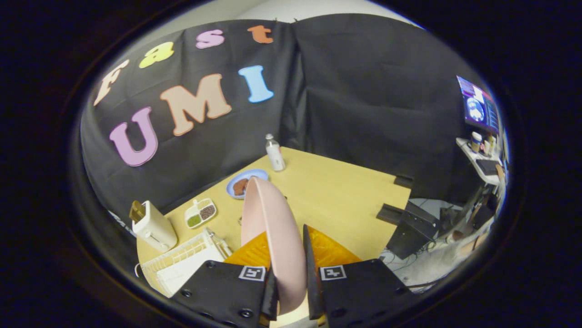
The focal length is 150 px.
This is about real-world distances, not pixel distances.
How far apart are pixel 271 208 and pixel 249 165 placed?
33.55 inches

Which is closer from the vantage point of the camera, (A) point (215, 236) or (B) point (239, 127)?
(A) point (215, 236)

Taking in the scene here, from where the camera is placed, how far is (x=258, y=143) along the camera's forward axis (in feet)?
3.276

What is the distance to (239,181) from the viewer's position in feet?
2.286

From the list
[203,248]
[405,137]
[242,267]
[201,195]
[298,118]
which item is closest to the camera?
[242,267]

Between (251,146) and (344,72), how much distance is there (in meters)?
0.929

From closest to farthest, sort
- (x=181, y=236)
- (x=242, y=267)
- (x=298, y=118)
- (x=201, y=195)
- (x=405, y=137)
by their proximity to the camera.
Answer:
1. (x=242, y=267)
2. (x=181, y=236)
3. (x=201, y=195)
4. (x=405, y=137)
5. (x=298, y=118)

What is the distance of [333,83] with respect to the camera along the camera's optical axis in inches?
36.98

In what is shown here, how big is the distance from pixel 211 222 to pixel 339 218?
1.532 ft

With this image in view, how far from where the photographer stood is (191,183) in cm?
76.6

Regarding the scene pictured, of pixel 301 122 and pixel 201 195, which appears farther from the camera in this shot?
pixel 301 122

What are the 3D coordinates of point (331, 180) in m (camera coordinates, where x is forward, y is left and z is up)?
(0.579, -0.147, -0.048)

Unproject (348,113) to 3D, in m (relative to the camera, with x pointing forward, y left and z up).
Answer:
(1.001, -0.407, 0.492)

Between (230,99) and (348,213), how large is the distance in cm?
95.6

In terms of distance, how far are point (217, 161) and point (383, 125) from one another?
3.767ft

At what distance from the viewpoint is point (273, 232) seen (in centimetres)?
9.0

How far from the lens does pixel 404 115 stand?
71.1 cm

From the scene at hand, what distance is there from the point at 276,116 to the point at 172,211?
0.974 meters

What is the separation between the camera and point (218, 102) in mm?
750

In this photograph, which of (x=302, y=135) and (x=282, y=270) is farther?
(x=302, y=135)

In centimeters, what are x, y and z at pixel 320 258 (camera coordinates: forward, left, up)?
(8.3, -1.7, -6.8)

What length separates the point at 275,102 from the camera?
97.3 centimetres

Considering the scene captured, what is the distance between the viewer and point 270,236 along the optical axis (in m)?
0.086
